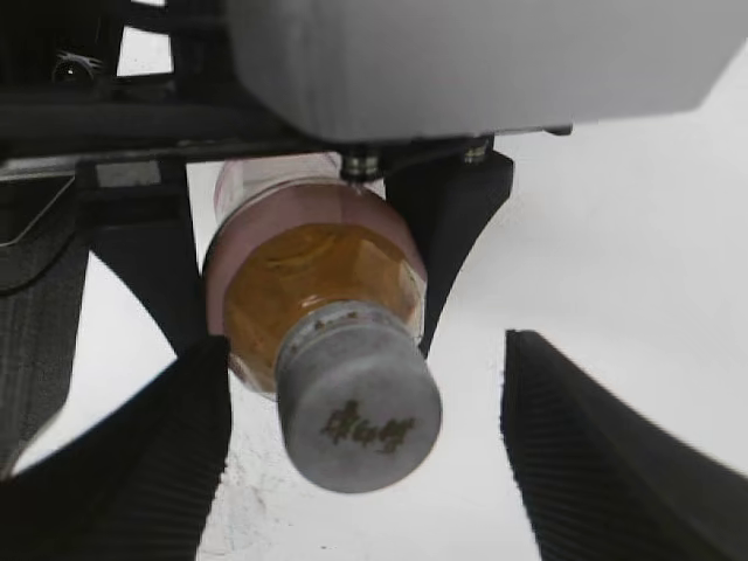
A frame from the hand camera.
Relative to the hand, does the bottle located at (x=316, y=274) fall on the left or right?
That's left.
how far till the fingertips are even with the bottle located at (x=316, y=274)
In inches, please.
0.6 in forward.
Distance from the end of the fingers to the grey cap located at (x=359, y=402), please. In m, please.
Something like 0.027 m.
